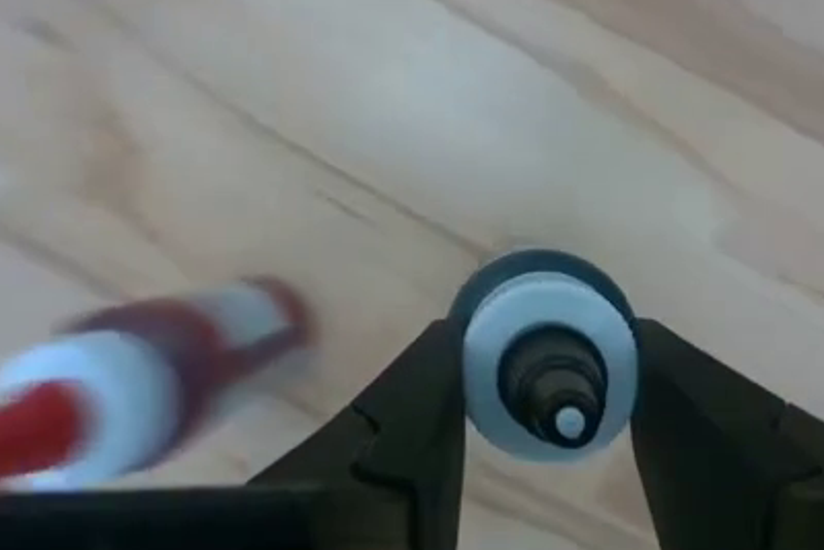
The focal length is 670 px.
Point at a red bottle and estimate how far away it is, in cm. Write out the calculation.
Pixel: (104, 394)
Opposite edges: (70, 326), (151, 462)
Size in the image = sqrt((151 - 70)^2 + (462 - 326)^2) = 158 px
True size ≈ 3.1 cm
Distance = focal length * true size / size in the image = 670 * 3.1 / 158 = 13.1 cm
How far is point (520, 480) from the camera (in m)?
0.21
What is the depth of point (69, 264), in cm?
21.4
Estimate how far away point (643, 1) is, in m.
0.20
